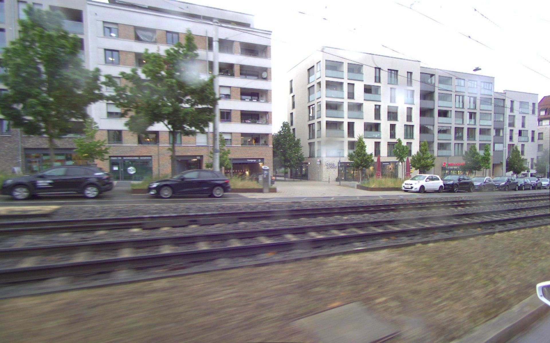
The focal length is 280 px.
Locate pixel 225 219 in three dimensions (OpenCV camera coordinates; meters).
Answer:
(-1.36, 1.18, 7.47)

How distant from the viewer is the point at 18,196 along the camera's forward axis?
1213 centimetres

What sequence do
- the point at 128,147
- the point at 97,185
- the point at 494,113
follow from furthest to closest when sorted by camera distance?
the point at 494,113 → the point at 128,147 → the point at 97,185

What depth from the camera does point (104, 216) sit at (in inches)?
328

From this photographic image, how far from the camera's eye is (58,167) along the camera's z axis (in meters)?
12.9

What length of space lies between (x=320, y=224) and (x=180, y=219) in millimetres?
3451

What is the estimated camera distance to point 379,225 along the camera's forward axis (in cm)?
781

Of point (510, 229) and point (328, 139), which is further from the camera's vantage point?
point (328, 139)

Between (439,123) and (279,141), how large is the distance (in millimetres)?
31159

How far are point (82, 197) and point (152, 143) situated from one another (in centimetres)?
2154

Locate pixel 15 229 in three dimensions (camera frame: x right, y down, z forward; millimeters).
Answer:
(-5257, 1089, 5669)

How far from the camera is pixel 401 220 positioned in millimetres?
8376

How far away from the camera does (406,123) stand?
159 feet

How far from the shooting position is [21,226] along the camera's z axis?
6846 millimetres

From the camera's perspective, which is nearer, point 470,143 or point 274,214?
point 274,214

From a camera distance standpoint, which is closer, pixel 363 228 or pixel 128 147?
pixel 363 228

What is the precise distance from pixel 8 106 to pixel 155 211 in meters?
11.4

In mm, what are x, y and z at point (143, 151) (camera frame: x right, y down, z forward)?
(-15649, -2546, 33105)

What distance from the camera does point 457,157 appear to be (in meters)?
53.2

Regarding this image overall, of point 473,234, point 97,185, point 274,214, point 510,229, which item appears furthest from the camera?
point 97,185

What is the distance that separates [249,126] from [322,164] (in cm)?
1238

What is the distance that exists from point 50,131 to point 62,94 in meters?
2.40

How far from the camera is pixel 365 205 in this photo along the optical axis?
12142 mm
